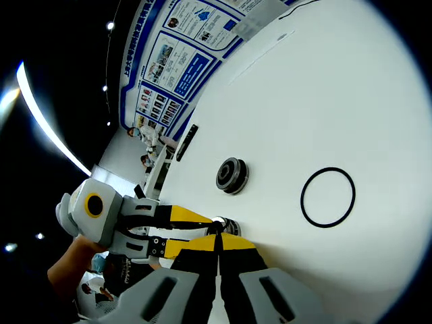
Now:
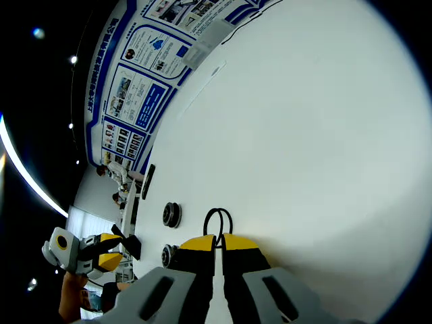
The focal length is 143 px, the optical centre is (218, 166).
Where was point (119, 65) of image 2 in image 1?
[160, 32]
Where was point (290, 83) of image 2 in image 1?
out of view
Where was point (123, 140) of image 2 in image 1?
[159, 105]
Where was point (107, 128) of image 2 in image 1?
[144, 93]
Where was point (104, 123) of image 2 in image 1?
[141, 87]
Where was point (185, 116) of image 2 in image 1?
[245, 75]
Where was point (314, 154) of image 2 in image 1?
out of view
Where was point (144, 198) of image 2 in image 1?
[178, 160]
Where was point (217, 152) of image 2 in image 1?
[314, 101]
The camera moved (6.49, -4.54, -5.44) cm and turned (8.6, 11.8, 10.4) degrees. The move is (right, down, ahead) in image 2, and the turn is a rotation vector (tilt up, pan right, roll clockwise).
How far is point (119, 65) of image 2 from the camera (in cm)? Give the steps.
Match in image 1: (160, 32)
Lens distortion: too large to triangulate
Depth ≈ 137.9 cm
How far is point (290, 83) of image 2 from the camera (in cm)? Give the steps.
Match in image 1: out of view, so can't triangulate
Depth ≈ 12.4 cm
